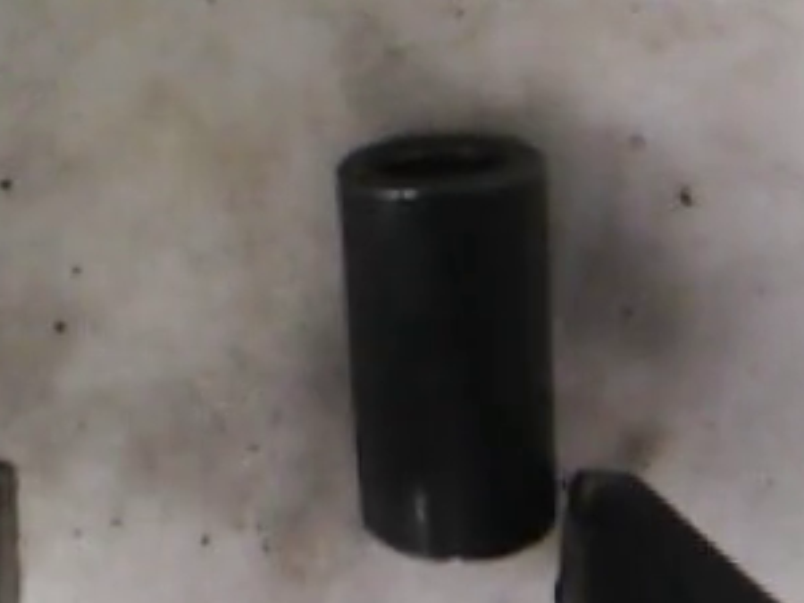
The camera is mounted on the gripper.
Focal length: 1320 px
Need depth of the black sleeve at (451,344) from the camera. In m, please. 0.111 m
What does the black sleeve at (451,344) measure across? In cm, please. 1.8 cm
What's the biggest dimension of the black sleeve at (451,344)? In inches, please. 1.5 in
